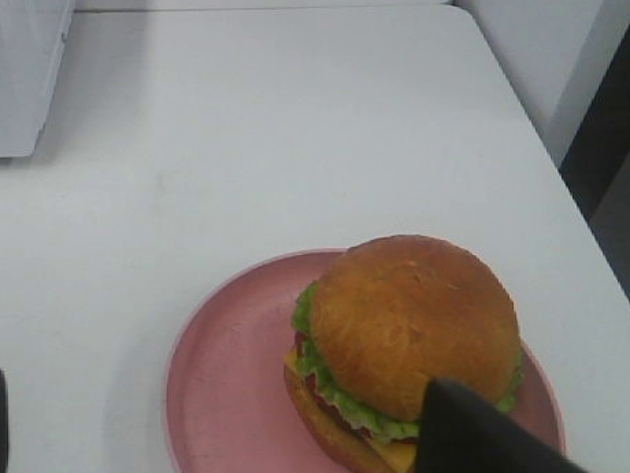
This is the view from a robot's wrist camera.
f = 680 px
Operator: Estimate the gripper-frame move that brings the fingertips to the pink plate at (234, 449). No need to be exact.
Robot: Right 1 cm / down 16 cm / forward 20 cm.
Operator: Is the gripper going to be short of the burger at (406, 353) even after moving 40 cm in the direction it points? Yes or no?
Robot: No.
Operator: L/R offset to the burger at (406, 353) from the tips? No need to be exact.
Robot: Right 9 cm.
